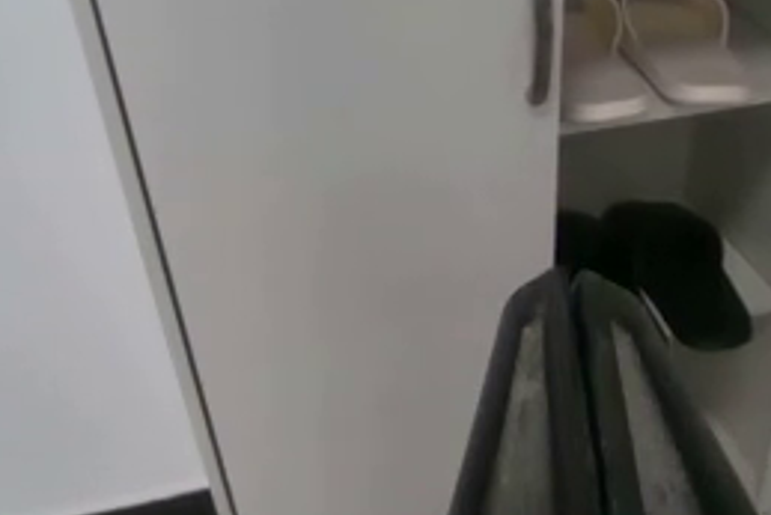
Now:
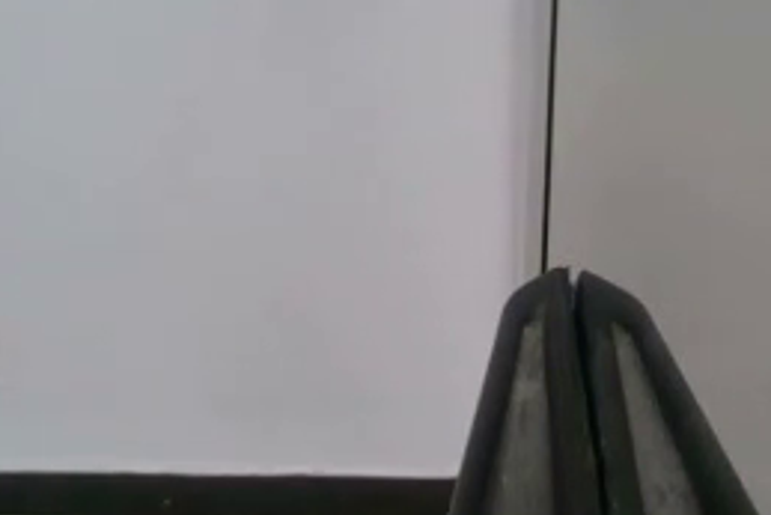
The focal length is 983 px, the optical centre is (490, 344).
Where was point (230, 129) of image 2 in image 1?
out of view
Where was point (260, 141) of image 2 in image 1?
out of view
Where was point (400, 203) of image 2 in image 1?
[43, 232]
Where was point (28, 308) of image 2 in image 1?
out of view
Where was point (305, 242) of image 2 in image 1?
out of view
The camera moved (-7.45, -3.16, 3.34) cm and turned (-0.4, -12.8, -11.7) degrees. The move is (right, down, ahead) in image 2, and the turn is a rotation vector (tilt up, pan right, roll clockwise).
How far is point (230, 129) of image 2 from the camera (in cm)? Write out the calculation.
In image 1: out of view, so can't triangulate
Estimated depth: about 74.0 cm
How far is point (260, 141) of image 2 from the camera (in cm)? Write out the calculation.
In image 1: out of view, so can't triangulate
Estimated depth: about 74.7 cm
